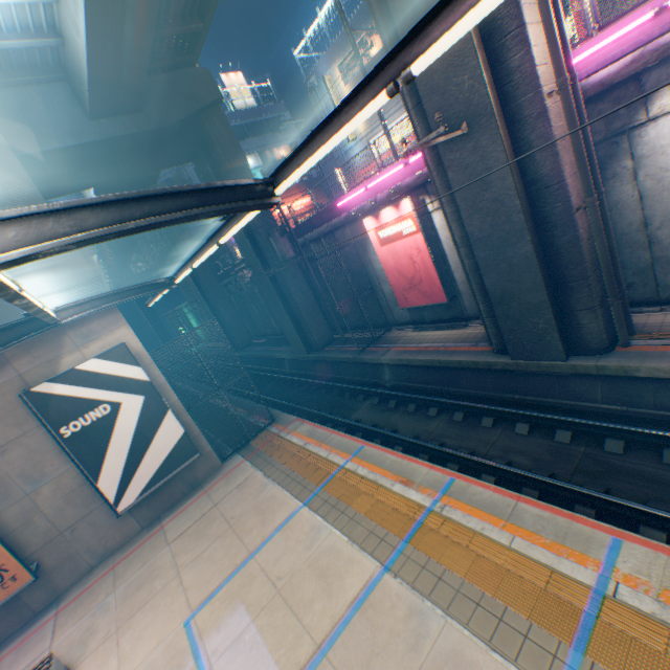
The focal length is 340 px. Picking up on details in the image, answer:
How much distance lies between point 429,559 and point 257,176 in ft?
130

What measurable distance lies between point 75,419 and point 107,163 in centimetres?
1186

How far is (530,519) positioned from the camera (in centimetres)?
576

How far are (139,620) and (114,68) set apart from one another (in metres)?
16.5

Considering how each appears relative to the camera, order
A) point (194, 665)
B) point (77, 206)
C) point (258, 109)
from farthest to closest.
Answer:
1. point (258, 109)
2. point (194, 665)
3. point (77, 206)

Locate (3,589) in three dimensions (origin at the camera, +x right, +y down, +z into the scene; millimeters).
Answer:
(-8330, 6409, 8422)

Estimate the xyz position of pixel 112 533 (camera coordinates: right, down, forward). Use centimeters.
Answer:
(-694, 619, 1045)

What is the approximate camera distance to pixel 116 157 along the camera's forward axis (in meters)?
15.2

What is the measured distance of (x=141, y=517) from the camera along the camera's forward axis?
429 inches

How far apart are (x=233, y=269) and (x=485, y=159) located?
82.5 feet

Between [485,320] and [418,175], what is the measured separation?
5797mm

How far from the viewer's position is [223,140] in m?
17.1

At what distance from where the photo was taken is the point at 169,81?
15.2 metres

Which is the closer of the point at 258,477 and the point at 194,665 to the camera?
the point at 194,665

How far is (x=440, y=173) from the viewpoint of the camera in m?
9.34

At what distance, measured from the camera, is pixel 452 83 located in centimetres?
767

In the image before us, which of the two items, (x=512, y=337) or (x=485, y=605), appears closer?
(x=485, y=605)

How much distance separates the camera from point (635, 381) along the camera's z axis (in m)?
8.08

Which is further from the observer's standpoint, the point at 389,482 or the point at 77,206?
the point at 389,482

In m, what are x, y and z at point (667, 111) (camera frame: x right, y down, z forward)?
(7.33, -4.93, 7.39)

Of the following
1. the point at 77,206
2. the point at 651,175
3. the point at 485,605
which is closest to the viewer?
the point at 77,206

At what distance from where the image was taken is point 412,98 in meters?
8.85

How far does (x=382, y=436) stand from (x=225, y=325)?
23.0m
